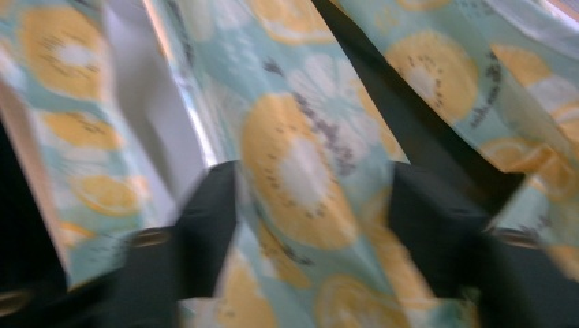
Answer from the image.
What is the depth value of the printed fabric located at x=301, y=170 (centimetres)? Tell me briefly.
The printed fabric located at x=301, y=170 has a depth from the camera of 9.5 centimeters.
Depth ordering question: the spot at pixel x=495, y=21 in front of the spot at pixel x=314, y=75 relative to the camera?
no
how far away is the spot at pixel x=333, y=22 from the camera in this shot
Answer in centimetres. Tell me briefly.
The range from the camera to the spot at pixel x=333, y=22 is 19.9 centimeters.
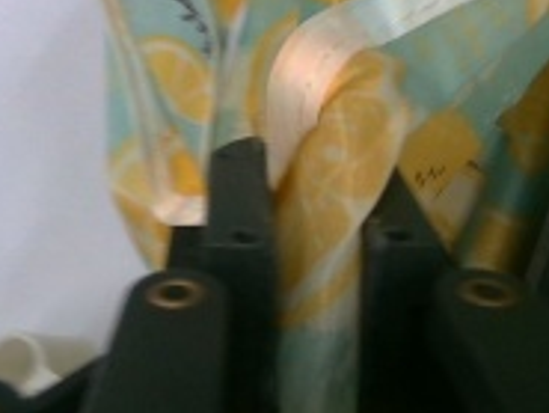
What is the depth value of the spot at pixel x=90, y=43 (centimetres)? Tell me briefly.
The spot at pixel x=90, y=43 has a depth from the camera of 22.0 centimeters.
how far away is the spot at pixel x=81, y=265 from the camera in this shot
Answer in centimetres. Tell me briefly.
The range from the camera to the spot at pixel x=81, y=265 is 20.3 centimeters.
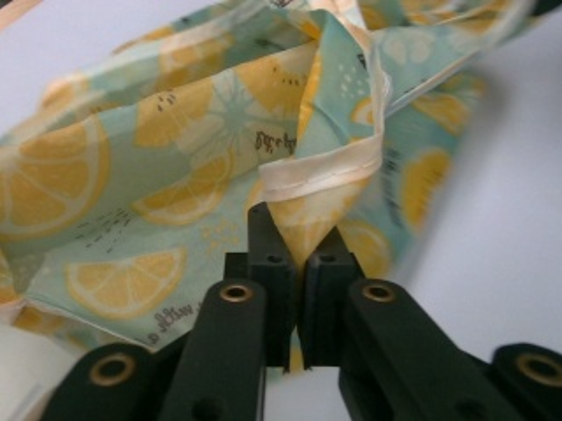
What is the depth value of the spot at pixel x=30, y=272 (centimetres)? Tell me briefly.
The spot at pixel x=30, y=272 has a depth from the camera of 14.2 centimeters.
how far away is the spot at pixel x=213, y=195 from the camera in this shot
Answer in centimetres. Tell me briefly.
The range from the camera to the spot at pixel x=213, y=195 is 17.8 centimeters.
